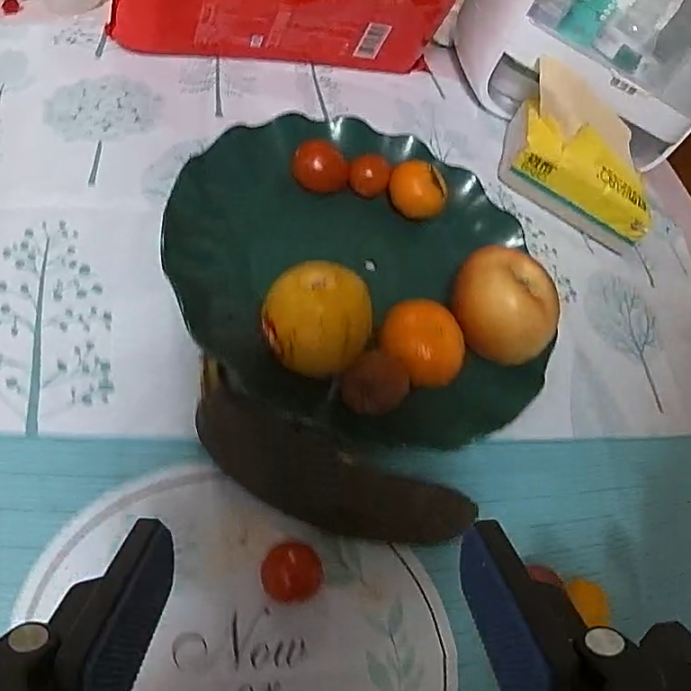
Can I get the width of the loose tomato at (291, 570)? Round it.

3 centimeters

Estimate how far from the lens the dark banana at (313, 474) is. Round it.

23 centimeters

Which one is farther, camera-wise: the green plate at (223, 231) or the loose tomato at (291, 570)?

the green plate

